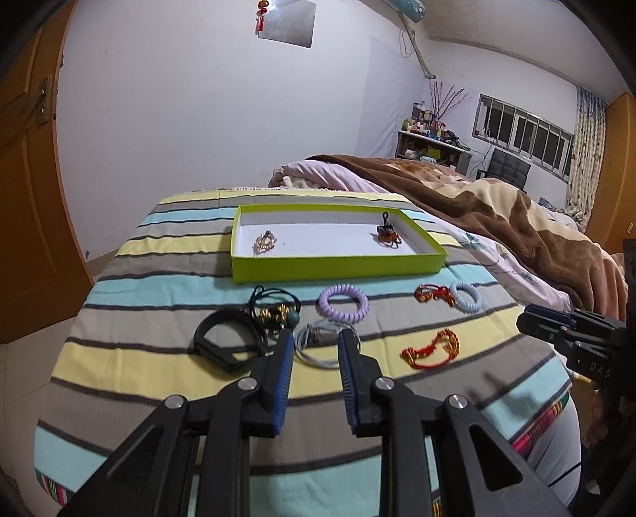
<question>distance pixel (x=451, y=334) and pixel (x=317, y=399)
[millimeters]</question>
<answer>152 millimeters</answer>
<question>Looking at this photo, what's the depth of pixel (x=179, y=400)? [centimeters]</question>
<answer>6.2 centimeters</answer>
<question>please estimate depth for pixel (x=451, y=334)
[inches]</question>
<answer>8.6 inches</answer>
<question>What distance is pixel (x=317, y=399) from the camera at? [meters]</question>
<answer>0.164 meters</answer>
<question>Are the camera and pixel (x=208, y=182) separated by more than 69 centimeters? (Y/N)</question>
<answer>Y</answer>
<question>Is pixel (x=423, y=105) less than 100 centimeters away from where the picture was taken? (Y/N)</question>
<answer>N</answer>
